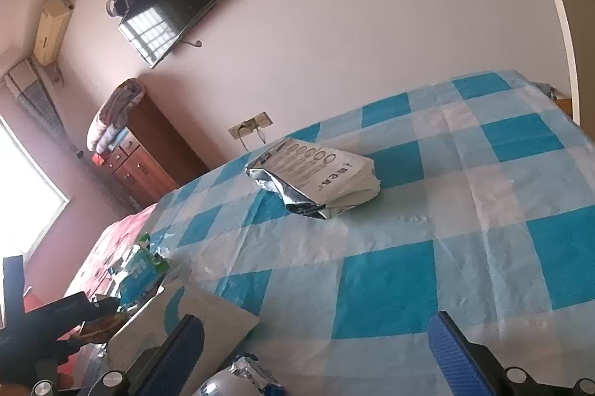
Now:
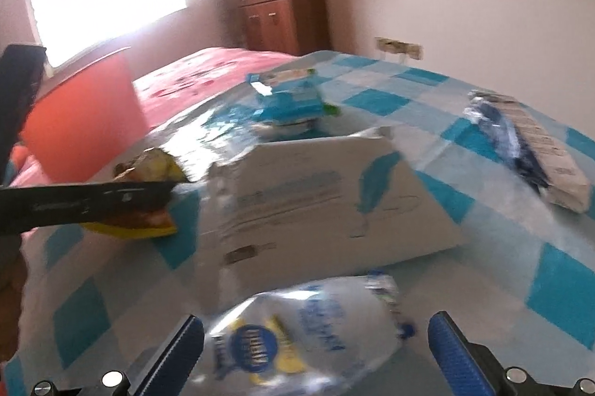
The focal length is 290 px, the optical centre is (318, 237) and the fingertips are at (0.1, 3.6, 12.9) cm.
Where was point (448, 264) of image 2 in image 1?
[254, 345]
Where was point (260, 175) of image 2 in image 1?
[121, 359]
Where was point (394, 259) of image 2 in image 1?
[222, 358]
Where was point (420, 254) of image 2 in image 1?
[232, 349]
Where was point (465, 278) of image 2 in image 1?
[272, 348]
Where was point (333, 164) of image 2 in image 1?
[148, 328]
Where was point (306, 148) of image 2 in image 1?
[132, 326]
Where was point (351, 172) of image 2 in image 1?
[158, 327]
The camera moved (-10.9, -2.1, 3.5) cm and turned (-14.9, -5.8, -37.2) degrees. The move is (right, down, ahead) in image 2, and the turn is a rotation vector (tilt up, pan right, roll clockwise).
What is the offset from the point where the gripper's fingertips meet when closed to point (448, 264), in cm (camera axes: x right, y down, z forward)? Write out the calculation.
Same point in image 1: (254, 345)
Lens distortion: too large to triangulate
Depth by eye ≈ 14.5 cm
Right of the camera ≈ 7.0 cm
Down from the camera ≈ 1.4 cm
Offset = (right, down, depth) − fingertips = (7.0, 1.4, 14.5) − (0.1, 3.6, 12.9) = (6.9, -2.2, 1.6) cm
Is that point where the fingertips would close? no
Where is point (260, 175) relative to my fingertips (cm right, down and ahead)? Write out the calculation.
Same point in image 1: (121, 359)
Lens distortion: too large to triangulate
Depth by eye ≈ 14.8 cm
Right of the camera = (x − centre x) × depth ÷ focal length = (260 − 318) × 14.8 ÷ 290 = -3.0 cm
Down from the camera = (y − centre y) × depth ÷ focal length = (175 − 237) × 14.8 ÷ 290 = -3.2 cm
Offset = (right, down, depth) − fingertips = (-3.0, -3.2, 14.8) − (0.1, 3.6, 12.9) = (-3.1, -6.8, 1.9) cm
Is that point where the fingertips would close? no
